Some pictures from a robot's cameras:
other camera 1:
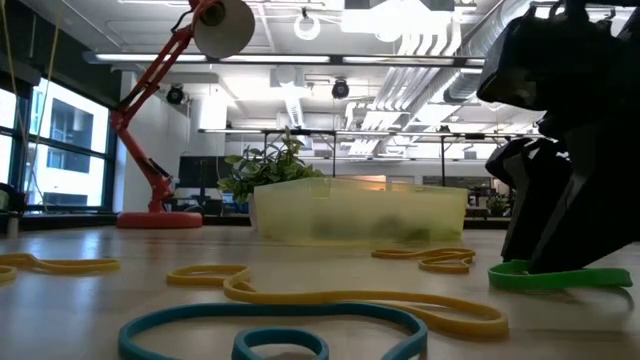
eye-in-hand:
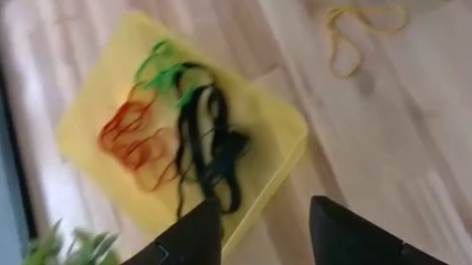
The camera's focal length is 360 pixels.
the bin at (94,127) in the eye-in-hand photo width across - 9 inches
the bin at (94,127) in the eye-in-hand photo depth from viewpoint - 19 inches
